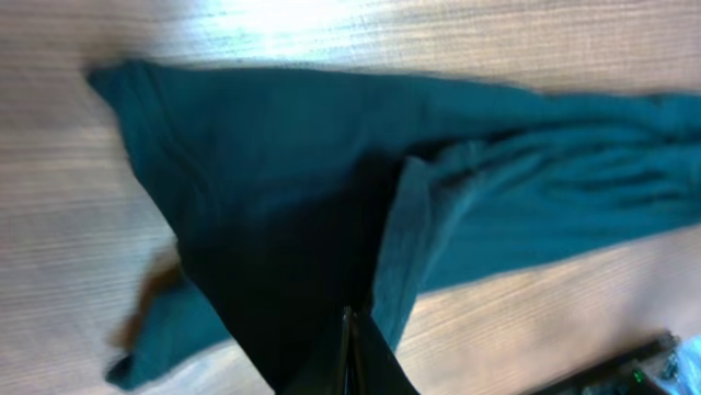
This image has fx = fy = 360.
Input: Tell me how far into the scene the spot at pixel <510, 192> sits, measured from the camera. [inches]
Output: 11.1
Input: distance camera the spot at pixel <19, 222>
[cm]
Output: 17.0
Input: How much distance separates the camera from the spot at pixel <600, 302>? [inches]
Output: 17.8
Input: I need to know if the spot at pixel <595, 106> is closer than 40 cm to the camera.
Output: Yes
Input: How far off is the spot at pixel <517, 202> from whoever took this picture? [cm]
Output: 29.2
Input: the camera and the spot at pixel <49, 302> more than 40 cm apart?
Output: No
